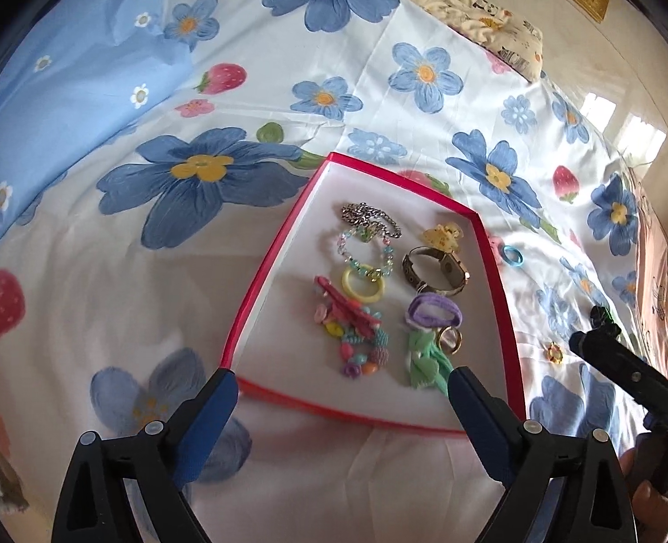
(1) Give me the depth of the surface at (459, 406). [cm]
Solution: 8.8 cm
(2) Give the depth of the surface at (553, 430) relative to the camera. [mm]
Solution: 155 mm
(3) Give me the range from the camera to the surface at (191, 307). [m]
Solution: 0.186 m
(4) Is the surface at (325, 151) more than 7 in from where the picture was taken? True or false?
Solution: true
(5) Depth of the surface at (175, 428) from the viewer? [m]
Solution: 0.062 m
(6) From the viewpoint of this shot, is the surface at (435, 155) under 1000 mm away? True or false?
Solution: true
